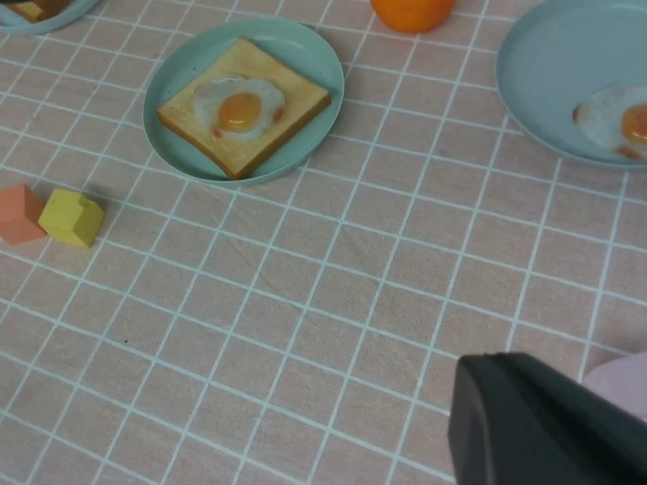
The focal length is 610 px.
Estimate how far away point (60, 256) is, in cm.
54.2
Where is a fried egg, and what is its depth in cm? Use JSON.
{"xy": [238, 103], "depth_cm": 54.7}
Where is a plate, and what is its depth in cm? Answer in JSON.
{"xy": [286, 39], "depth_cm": 59.7}
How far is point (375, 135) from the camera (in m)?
0.54
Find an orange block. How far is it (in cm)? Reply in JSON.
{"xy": [16, 206], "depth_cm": 53.5}
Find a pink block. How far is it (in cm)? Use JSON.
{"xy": [631, 382], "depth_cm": 38.2}
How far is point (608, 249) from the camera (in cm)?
45.2
